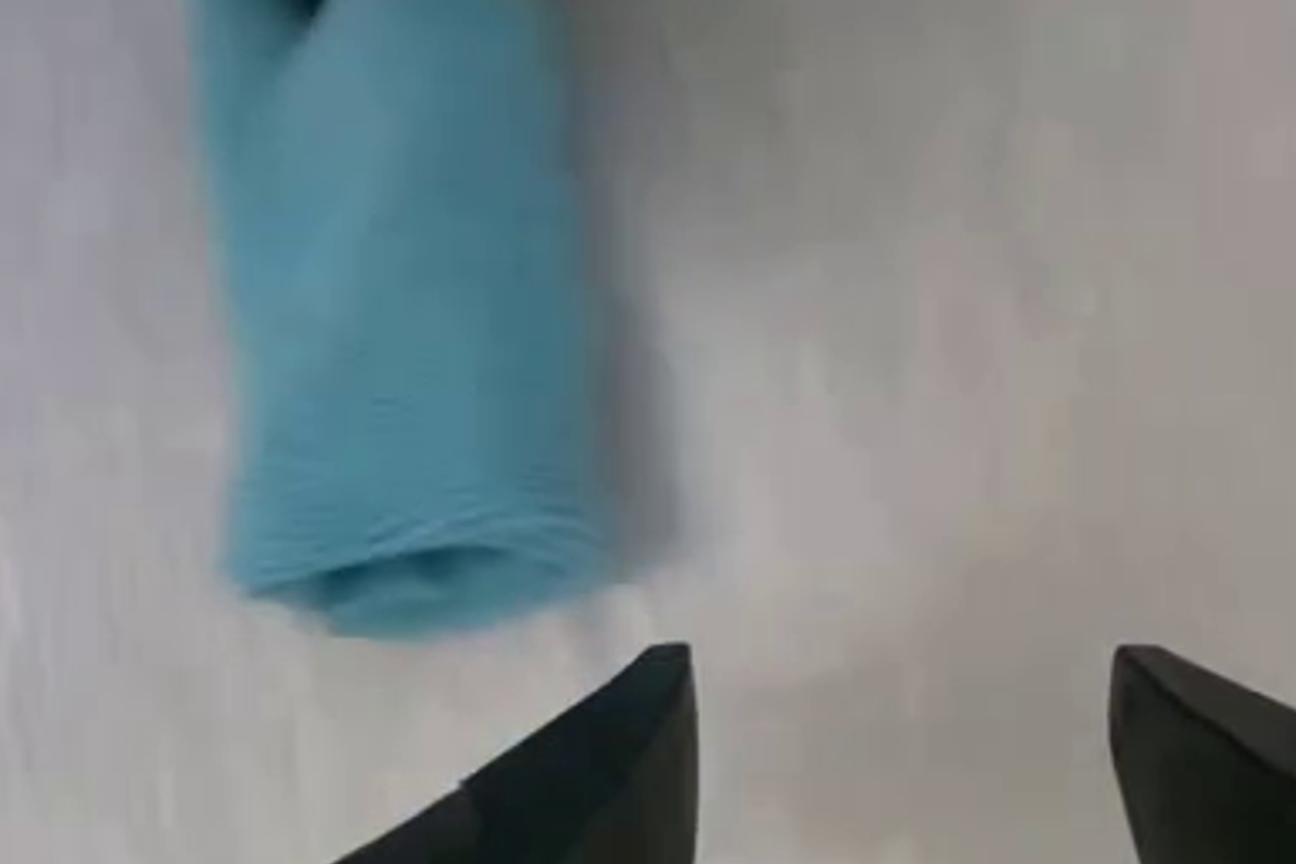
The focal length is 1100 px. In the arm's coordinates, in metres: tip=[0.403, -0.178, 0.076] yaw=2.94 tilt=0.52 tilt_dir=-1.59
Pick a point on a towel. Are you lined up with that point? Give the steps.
Towel: at (420, 521)
Where the gripper would land: (921, 712)
Error right in the image ~ -0.075 m
Error up in the image ~ 0.029 m
Image right, in the arm's axes = (cos(yaw), sin(yaw)) = (cos(2.94), sin(2.94)) = (-0.980, 0.200)
Image up, in the arm's axes = (-sin(yaw), cos(yaw)) = (-0.200, -0.980)
Move = error right * image right + error up * image up = -0.075 * (-0.980, 0.200) + 0.029 * (-0.200, -0.980) = (0.068, -0.043) m
Goal = tip + move = (0.403, -0.178) + (0.068, -0.043) = (0.471, -0.221) m
Length of the move = sqrt(0.068**2 + (-0.043)**2) = 0.080 m
Lined up (within 0.02 m)? 0.080 >= 0.02, so no
